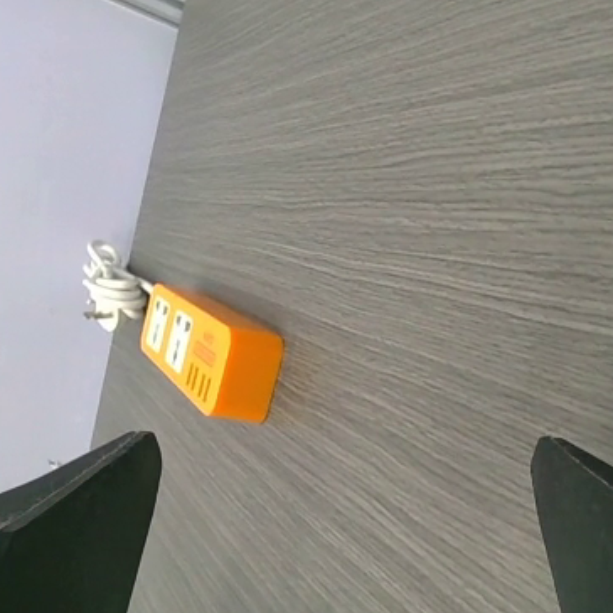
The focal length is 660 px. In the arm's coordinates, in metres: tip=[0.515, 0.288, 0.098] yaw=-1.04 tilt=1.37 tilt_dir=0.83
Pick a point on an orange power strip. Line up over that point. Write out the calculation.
Orange power strip: pixel (219, 356)
Where the gripper would land: (561, 484)
Gap right in the picture ≈ -0.178 m
Gap up in the picture ≈ 0.087 m
Picture right, in the arm's axes = (cos(yaw), sin(yaw)) = (cos(-1.04), sin(-1.04)) = (0.506, -0.862)
Picture up, in the arm's axes = (-sin(yaw), cos(yaw)) = (0.862, 0.506)
Move = gap right × picture right + gap up × picture up = -0.178 × (0.506, -0.862) + 0.087 × (0.862, 0.506) = (-0.015, 0.197) m
Target = tip + move = (0.515, 0.288) + (-0.015, 0.197) = (0.500, 0.485) m
Distance to move = √((-0.015)² + 0.197²) = 0.198 m
Lined up before moving (within 0.02 m)? 0.198 ≥ 0.02, so no
